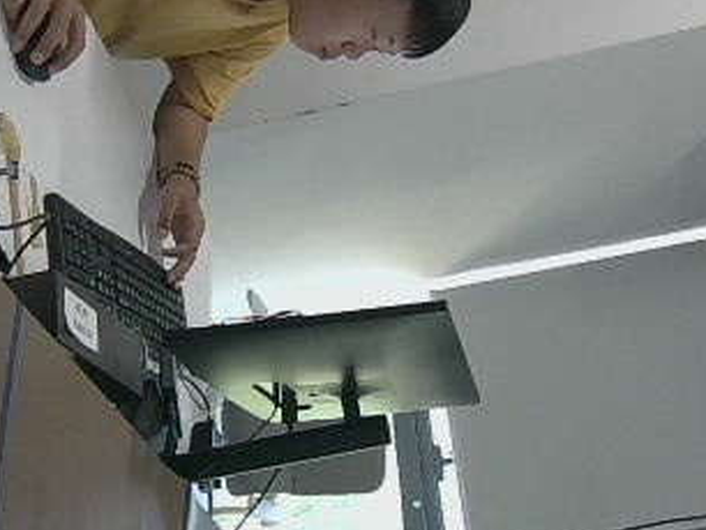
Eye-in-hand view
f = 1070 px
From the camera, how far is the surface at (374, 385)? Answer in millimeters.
The surface at (374, 385) sits about 1376 millimeters away.
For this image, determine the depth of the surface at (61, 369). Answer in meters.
Roughly 0.975 meters.
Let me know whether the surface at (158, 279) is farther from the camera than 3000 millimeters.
No.
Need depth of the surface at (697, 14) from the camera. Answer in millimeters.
It's 2405 millimeters away.
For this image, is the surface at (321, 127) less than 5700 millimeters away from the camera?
Yes.
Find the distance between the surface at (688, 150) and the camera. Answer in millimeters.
About 2741 millimeters from the camera.
